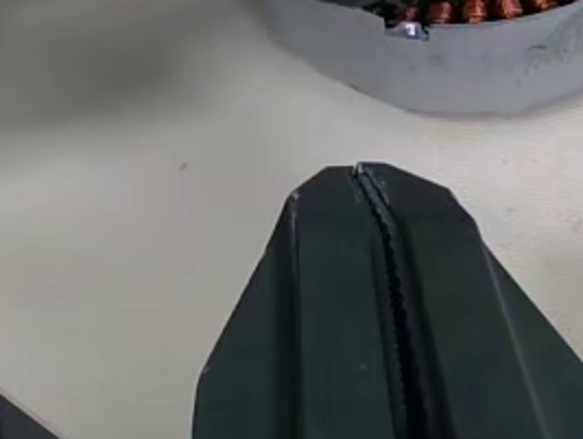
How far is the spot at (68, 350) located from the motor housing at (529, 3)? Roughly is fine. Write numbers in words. Ten centimetres.
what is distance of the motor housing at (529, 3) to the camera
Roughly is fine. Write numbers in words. Fifteen centimetres.
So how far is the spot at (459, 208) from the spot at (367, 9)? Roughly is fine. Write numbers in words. Eight centimetres.
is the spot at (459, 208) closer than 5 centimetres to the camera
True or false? False.
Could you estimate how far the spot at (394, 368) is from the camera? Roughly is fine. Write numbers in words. Seven centimetres.
